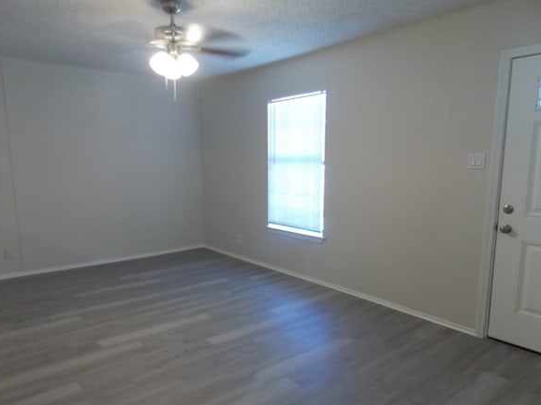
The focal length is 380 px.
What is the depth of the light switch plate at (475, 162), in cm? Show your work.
Edges: (467, 161), (485, 161)
Actual span: about 13.5 cm
Span in the image = 485 - 467 = 18 px
Depth = focal length * actual span / span in the image = 380 * 13.5 / 18 = 285.0 cm
